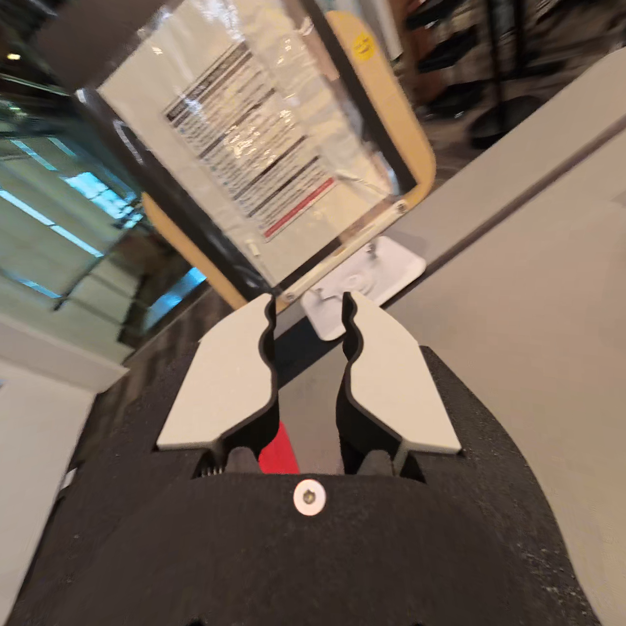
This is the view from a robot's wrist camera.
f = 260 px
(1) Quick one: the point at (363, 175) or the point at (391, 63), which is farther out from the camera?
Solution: the point at (391, 63)
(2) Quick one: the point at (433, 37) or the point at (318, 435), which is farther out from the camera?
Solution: the point at (433, 37)
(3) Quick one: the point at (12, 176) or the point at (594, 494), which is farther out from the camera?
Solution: the point at (12, 176)
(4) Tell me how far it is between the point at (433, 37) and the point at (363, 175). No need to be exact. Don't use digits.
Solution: two hundred eighty-nine centimetres
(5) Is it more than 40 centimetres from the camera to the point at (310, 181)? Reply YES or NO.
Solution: NO
